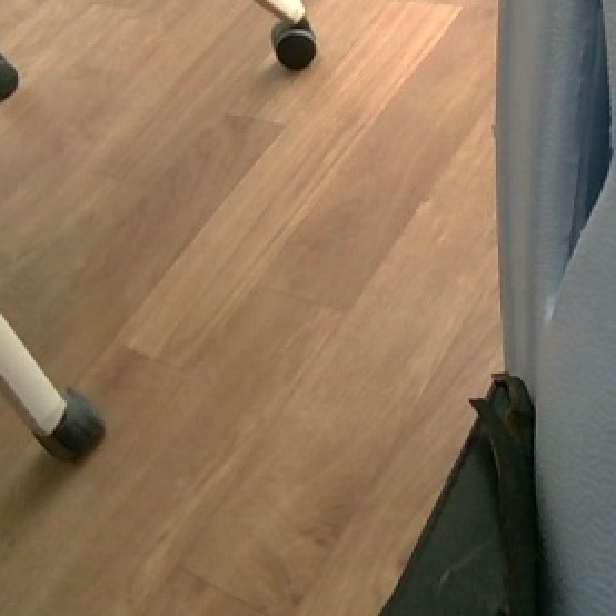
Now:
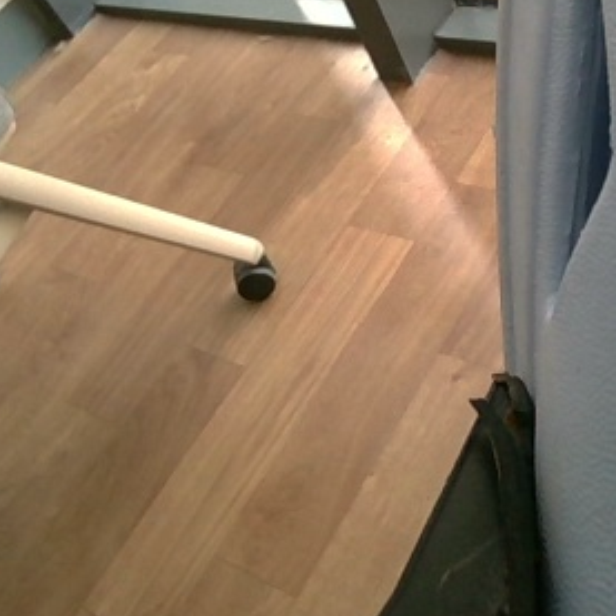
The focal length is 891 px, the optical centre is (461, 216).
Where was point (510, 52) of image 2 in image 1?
on the gripper
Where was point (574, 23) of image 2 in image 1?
on the gripper
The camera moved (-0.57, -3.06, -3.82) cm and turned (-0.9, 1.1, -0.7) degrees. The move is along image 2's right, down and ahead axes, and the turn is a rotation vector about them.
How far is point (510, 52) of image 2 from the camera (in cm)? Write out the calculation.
Same point in image 1: it moves with the camera, so can't triangulate
Depth ≈ 10.1 cm
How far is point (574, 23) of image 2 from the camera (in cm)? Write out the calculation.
Same point in image 1: it moves with the camera, so can't triangulate
Depth ≈ 8.5 cm
